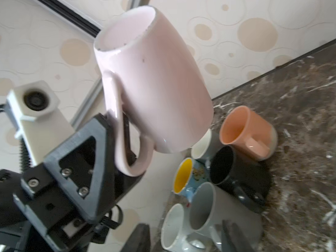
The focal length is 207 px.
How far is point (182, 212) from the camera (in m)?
0.471
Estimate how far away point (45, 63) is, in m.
0.740
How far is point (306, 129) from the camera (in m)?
0.391
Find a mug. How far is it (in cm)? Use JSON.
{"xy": [153, 80], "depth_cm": 14.3}
